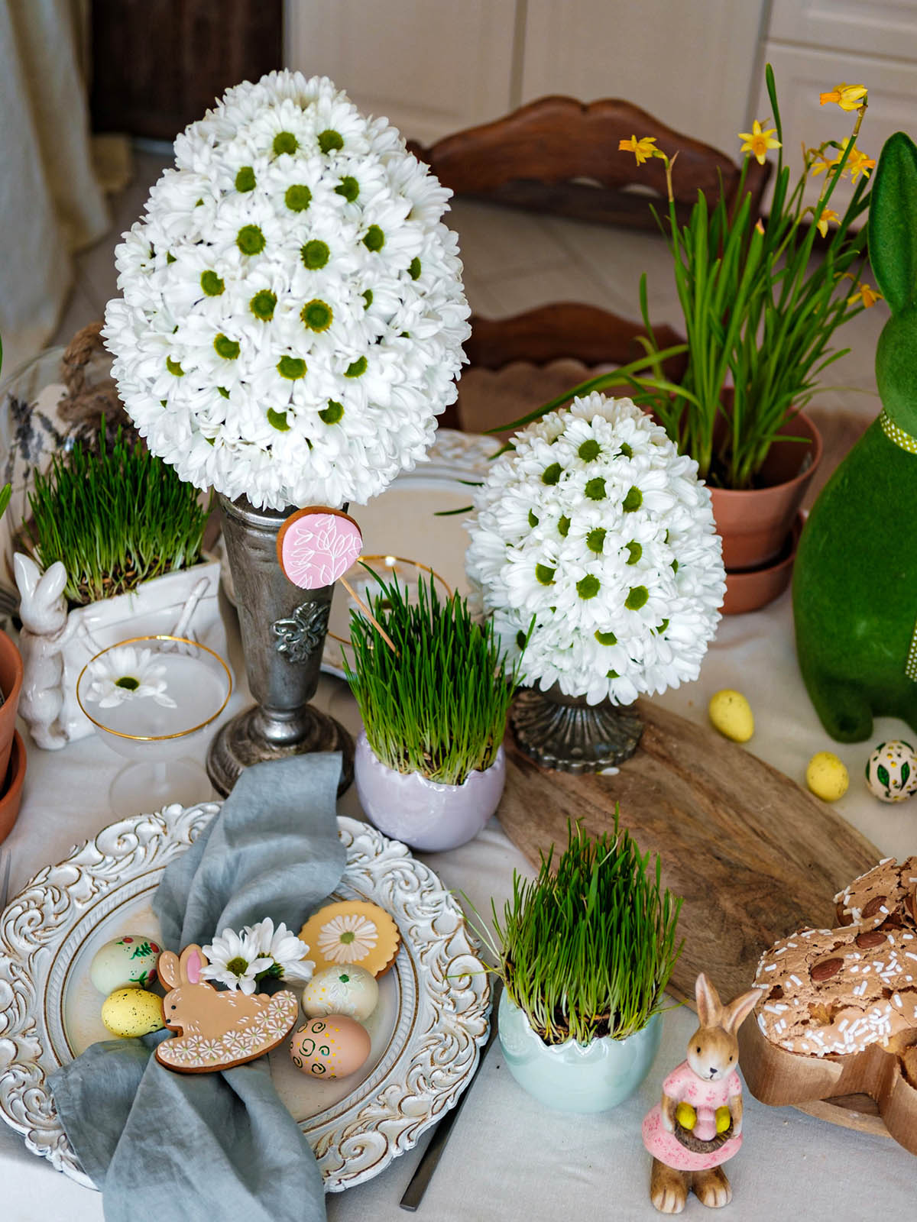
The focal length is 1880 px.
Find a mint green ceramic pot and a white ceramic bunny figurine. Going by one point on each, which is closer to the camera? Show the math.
Mint green ceramic pot: at (576, 1063), depth ≈ 109.9 cm
White ceramic bunny figurine: at (43, 648), depth ≈ 130.5 cm
Compare the depths: 109.9 < 130.5
Closer to the camera: mint green ceramic pot
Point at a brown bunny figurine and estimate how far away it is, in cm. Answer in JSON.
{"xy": [700, 1109], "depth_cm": 106.0}
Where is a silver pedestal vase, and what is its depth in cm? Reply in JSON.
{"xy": [273, 655], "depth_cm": 126.4}
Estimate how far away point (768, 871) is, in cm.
127.9
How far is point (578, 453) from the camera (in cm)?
121.9
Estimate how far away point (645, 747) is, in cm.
137.0
